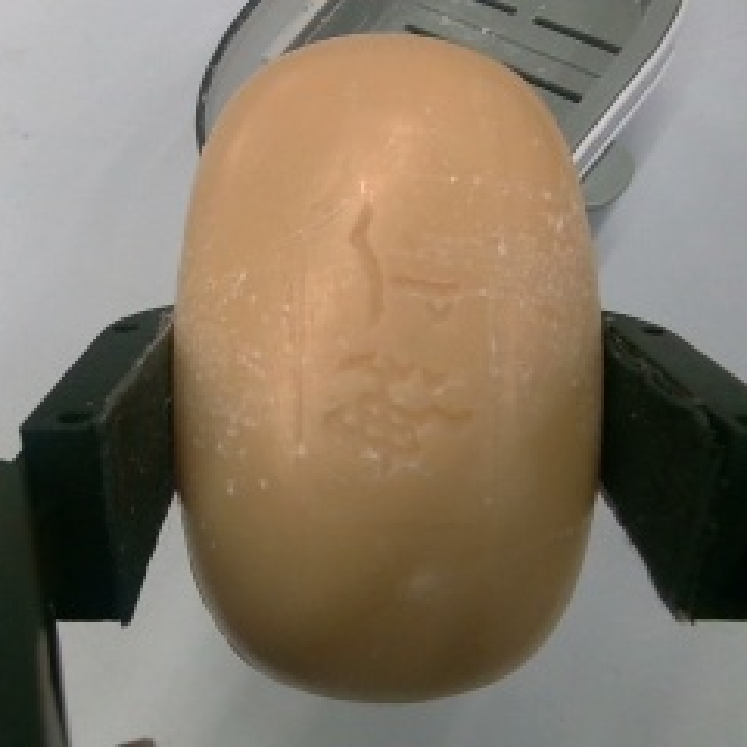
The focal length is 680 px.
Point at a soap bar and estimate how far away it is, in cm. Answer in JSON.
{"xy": [387, 309], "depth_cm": 8.1}
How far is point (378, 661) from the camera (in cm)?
8.5
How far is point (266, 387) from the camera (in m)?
0.083
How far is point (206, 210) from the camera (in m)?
0.093
